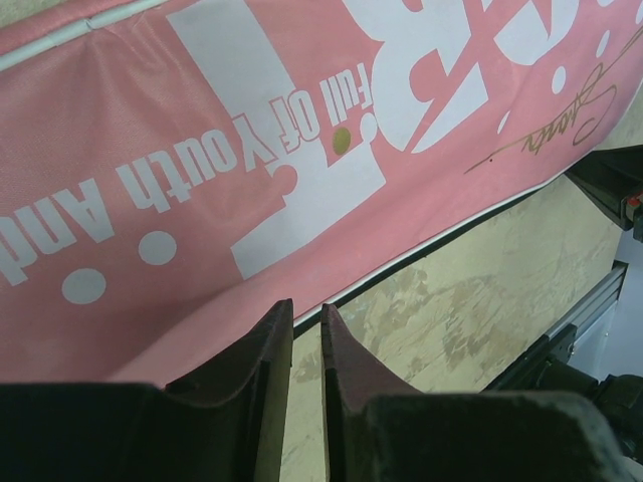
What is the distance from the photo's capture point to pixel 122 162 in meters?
0.12

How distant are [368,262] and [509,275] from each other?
242 mm

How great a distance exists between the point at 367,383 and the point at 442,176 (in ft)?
0.60

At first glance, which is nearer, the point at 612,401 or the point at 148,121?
the point at 148,121

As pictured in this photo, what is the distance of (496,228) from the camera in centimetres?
35.0

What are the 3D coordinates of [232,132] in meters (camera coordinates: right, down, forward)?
(-0.035, -0.041, 0.142)

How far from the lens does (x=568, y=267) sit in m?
0.50

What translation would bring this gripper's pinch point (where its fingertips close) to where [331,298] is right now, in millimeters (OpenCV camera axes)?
(10, 5, 64)

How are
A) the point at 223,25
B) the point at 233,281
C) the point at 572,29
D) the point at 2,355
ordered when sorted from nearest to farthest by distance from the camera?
the point at 2,355 → the point at 223,25 → the point at 233,281 → the point at 572,29

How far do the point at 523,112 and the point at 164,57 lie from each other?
22.8cm

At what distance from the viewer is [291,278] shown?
0.18 metres

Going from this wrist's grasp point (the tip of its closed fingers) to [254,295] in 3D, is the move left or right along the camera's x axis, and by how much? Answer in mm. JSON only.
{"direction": "left", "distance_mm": 24}

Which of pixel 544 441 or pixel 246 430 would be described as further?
pixel 246 430

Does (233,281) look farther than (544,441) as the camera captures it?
Yes

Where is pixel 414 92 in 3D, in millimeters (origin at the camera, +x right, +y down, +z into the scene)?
(43, -76, 195)

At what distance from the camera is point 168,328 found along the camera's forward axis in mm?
149

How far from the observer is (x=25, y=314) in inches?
4.49

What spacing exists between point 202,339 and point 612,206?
353mm

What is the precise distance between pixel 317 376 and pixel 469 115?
0.19 metres

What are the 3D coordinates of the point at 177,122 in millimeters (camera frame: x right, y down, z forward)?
(-51, -41, 132)

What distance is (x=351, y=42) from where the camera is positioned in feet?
0.55

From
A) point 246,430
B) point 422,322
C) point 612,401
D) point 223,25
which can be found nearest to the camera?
point 246,430

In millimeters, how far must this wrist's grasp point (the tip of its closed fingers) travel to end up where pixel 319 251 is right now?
47

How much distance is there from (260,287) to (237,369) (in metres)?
0.09

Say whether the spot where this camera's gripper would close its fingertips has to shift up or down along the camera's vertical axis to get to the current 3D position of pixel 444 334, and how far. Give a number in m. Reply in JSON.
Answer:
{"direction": "down", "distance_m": 0.057}

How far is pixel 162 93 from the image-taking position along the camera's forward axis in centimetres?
12.9

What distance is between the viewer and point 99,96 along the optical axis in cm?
11.9
